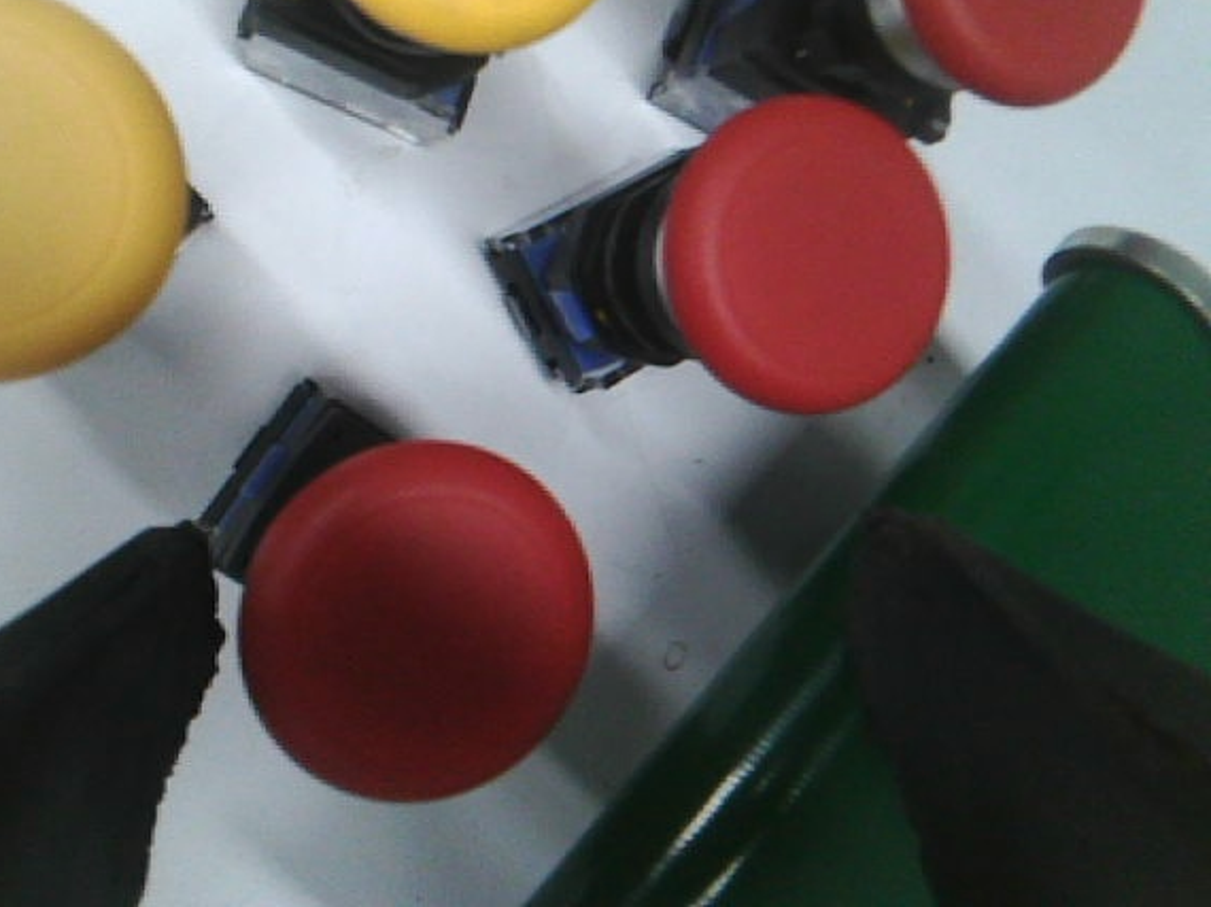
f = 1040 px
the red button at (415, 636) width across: 3.7 centimetres.
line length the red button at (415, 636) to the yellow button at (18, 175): 5.9 centimetres.
